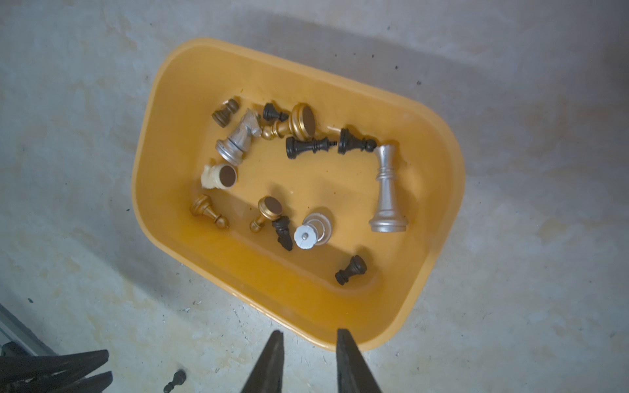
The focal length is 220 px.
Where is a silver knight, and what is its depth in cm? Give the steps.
Position in the image: (238, 137)
Opposite edges: (223, 158), (258, 122)
Apparent span = sqrt((258 - 223)^2 + (158 - 122)^2) = 50 px
Real span: about 4.6 cm
Distance = focal length * real span / apparent span = 220 * 4.6 / 50 = 20.2 cm
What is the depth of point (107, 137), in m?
0.290
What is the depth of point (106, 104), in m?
0.287
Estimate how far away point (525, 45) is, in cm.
16.7
